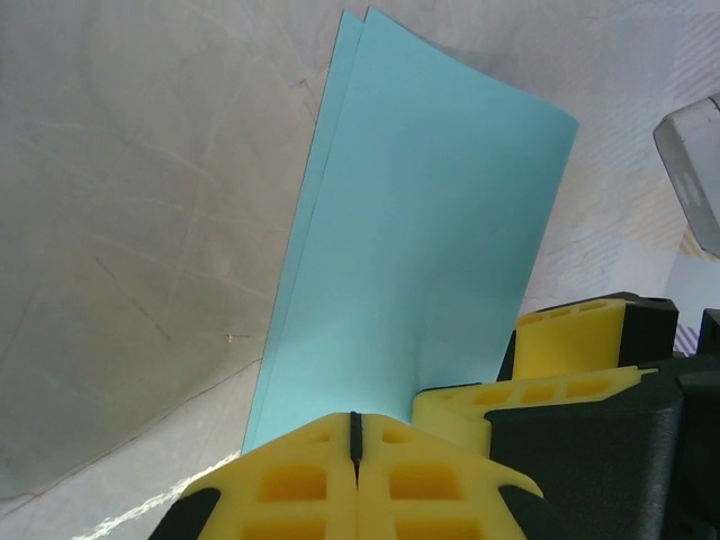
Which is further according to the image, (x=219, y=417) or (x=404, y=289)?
(x=404, y=289)

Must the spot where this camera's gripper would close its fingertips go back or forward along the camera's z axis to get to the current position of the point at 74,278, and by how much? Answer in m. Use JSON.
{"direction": "back", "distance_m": 0.021}

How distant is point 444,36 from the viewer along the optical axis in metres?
0.12

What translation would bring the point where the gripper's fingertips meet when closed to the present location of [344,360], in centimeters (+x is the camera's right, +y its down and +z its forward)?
(-0.3, -1.0, 3.2)

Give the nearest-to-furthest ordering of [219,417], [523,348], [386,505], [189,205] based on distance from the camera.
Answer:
1. [386,505]
2. [189,205]
3. [219,417]
4. [523,348]

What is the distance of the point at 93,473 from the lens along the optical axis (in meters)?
0.09

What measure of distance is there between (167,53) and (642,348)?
0.555ft

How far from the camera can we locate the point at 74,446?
0.08 meters

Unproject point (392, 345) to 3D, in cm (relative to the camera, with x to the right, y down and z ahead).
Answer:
(1.2, 2.3, 13.4)

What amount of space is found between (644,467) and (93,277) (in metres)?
0.11

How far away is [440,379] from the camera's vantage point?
0.15m

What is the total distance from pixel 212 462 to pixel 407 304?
0.07m

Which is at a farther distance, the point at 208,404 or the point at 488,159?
the point at 488,159

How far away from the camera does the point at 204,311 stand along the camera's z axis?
9.1cm

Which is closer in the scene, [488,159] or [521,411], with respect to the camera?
[521,411]

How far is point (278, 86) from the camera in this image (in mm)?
86

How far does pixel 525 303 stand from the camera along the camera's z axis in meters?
0.21

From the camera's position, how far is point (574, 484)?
3.69 inches

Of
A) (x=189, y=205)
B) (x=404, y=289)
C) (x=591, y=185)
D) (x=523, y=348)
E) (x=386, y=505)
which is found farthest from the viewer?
(x=591, y=185)

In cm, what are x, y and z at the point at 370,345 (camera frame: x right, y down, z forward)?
(0.5, 2.2, 12.9)

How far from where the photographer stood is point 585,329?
6.42 inches

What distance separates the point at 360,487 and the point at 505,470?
0.072 ft

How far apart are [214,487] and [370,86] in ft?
0.29

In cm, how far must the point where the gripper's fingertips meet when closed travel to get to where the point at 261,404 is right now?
3.0

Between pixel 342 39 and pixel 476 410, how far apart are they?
0.301 ft

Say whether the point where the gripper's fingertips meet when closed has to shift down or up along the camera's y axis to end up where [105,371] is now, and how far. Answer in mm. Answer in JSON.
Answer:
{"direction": "up", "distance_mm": 17}

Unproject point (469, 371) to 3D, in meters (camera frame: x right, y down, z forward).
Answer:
(0.040, 0.035, 0.153)
